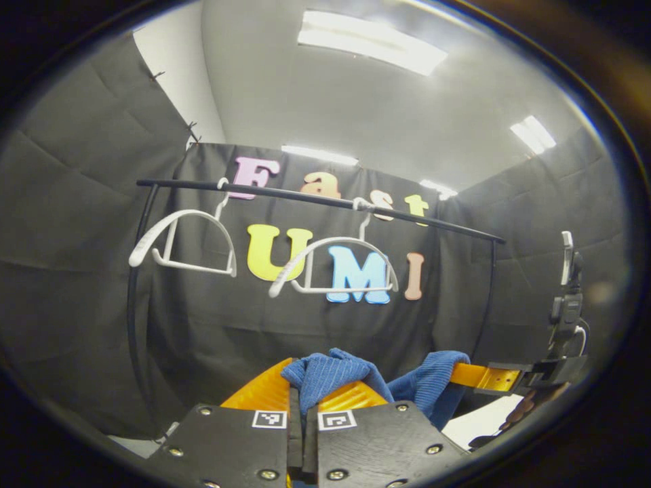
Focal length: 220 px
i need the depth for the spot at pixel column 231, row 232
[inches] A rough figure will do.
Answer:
The depth is 40 in.
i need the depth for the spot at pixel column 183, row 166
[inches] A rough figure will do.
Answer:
The depth is 42 in.
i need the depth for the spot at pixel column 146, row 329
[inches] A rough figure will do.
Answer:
The depth is 28 in.
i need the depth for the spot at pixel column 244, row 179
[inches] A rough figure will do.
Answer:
The depth is 46 in.
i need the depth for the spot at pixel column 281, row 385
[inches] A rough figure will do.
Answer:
The depth is 4 in.
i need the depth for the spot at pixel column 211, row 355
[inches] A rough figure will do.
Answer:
The depth is 29 in.
